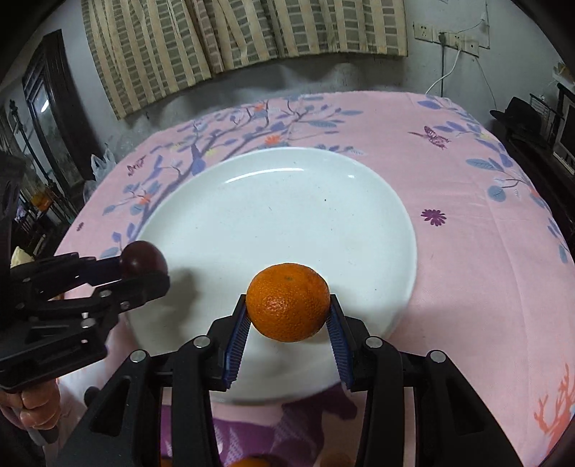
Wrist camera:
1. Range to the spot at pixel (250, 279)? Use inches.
7.0 inches
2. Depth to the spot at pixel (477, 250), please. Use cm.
14.6 centimeters
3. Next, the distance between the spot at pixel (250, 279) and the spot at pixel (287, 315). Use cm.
8.9 centimeters
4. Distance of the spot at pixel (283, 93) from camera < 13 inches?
no
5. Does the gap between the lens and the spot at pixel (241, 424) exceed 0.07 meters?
yes
